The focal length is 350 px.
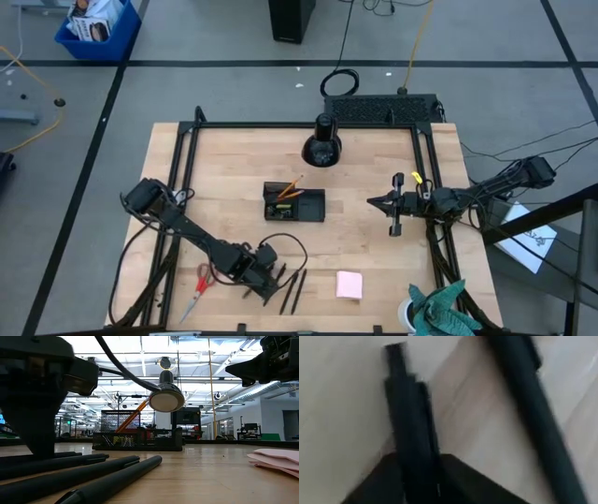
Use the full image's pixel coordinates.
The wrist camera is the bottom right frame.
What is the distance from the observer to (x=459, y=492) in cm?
8.3

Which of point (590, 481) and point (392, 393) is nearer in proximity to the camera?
point (392, 393)

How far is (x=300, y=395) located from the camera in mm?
73

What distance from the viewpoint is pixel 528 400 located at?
9.1cm

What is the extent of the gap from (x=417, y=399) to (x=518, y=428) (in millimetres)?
29

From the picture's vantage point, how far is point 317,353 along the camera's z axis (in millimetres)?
72

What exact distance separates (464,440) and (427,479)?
1.4 centimetres

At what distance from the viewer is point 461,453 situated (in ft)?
0.303

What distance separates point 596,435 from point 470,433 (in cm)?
3.4

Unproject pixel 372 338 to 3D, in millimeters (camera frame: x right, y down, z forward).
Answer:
(-17, -18, 76)

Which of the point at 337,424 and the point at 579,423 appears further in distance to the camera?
the point at 579,423

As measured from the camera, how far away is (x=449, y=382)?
3.37 inches

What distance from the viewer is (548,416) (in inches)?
3.67

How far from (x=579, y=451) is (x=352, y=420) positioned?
0.060 meters

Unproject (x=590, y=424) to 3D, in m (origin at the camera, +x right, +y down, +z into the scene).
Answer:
(0.036, 0.001, 0.099)

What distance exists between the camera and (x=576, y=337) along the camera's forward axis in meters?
0.093
